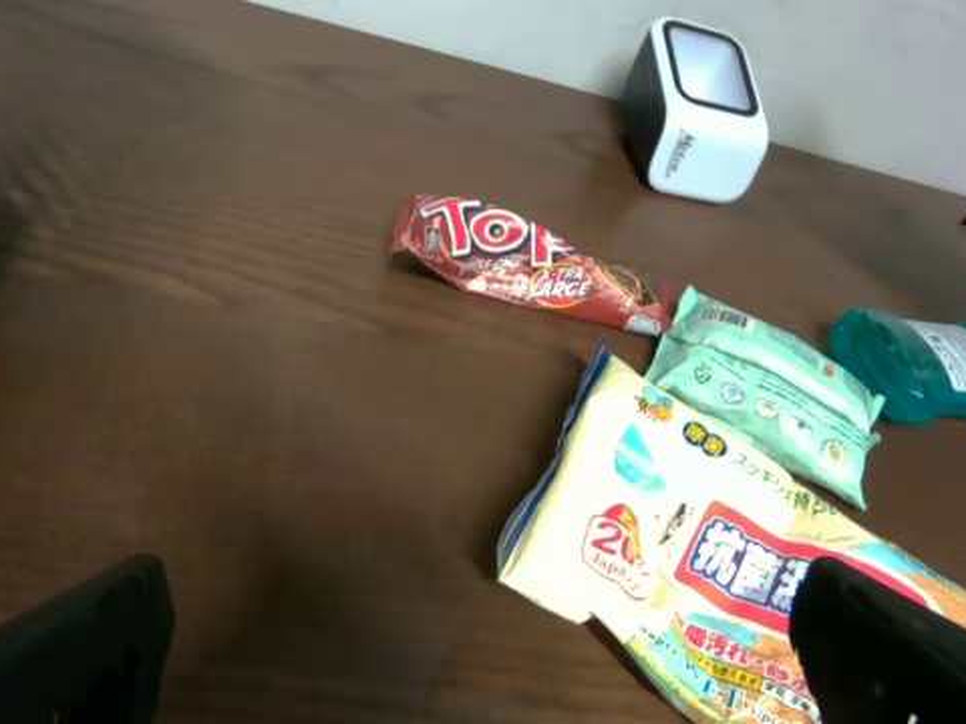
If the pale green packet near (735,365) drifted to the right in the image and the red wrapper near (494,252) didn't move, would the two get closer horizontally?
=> No.
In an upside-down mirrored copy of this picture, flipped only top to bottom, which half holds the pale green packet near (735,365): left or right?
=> Right.
